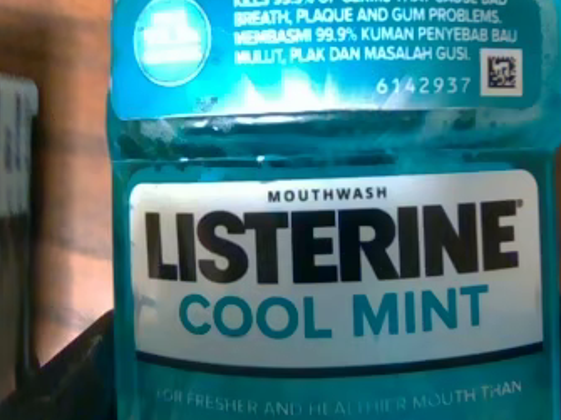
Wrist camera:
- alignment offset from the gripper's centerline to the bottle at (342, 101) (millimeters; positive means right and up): (4, 50)
